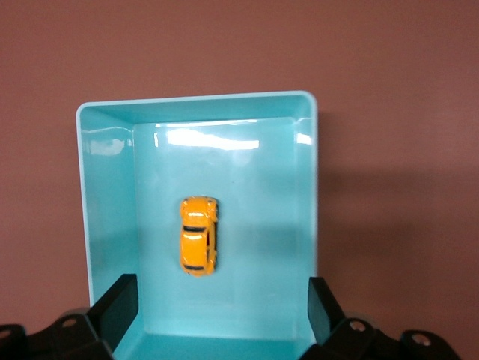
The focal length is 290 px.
Measured against the claw, the yellow beetle car at (198, 210) lies left.
Measured against the claw, the teal bin at (242, 150) lies right.
According to the wrist camera, the yellow beetle car at (198, 210) sits relative to the claw's center line at 1.3 cm up.
